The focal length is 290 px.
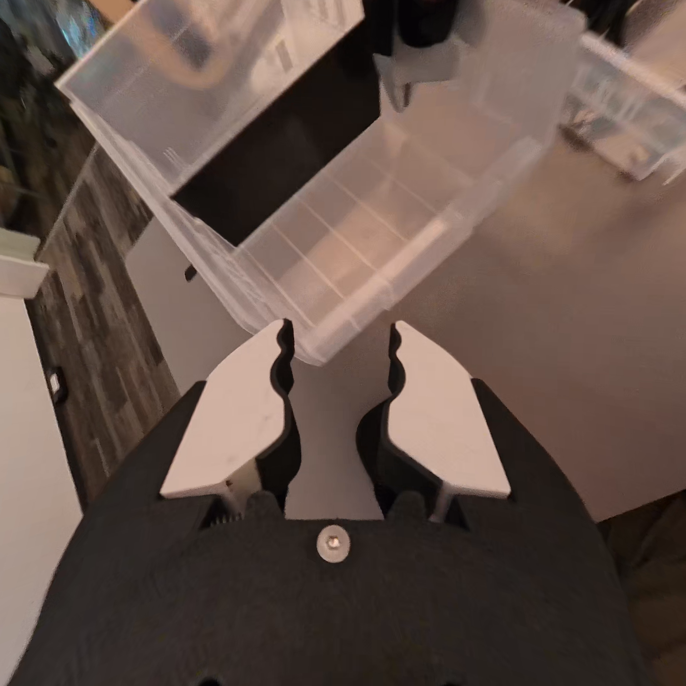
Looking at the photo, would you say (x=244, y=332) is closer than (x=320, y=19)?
No

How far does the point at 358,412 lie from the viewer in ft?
1.231

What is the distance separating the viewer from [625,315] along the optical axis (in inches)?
10.36

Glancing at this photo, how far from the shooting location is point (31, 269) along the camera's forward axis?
2414mm

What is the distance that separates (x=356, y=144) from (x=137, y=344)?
205.5cm

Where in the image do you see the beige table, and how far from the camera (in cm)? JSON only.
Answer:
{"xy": [538, 352], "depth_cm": 29.2}

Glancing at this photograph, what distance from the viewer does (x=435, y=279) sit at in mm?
339

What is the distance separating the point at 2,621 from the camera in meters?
1.500

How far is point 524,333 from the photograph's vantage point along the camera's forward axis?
0.976ft

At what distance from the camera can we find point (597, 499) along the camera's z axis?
26.7cm

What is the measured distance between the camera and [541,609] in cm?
4.3

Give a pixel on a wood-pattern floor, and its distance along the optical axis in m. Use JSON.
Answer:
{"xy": [93, 315], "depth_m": 2.124}

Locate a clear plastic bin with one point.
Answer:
(352, 237)

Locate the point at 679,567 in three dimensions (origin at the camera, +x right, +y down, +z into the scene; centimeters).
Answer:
(27.7, 18.5, 23.7)

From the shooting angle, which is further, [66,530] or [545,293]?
[66,530]

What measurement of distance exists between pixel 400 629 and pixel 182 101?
41.0cm

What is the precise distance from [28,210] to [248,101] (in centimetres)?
379.7

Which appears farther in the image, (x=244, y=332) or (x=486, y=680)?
(x=244, y=332)

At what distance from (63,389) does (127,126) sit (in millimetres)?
2772

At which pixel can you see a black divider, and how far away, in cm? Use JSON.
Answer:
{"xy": [267, 163], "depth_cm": 22.5}

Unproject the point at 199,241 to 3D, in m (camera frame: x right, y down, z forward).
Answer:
(-0.099, -0.070, 0.199)
